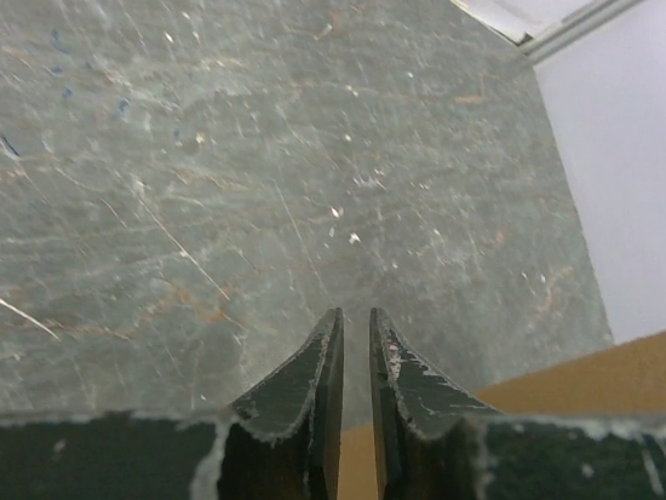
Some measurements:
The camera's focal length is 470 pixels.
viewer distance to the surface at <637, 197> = 68.7 cm
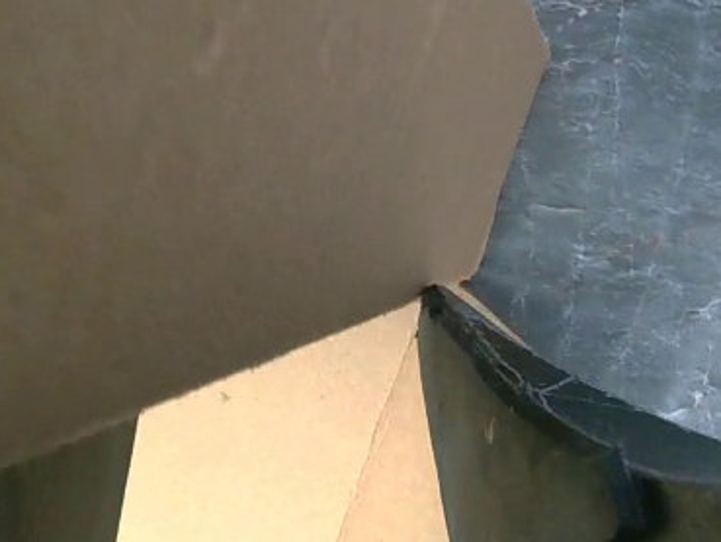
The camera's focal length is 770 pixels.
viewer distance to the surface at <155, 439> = 25.3 cm
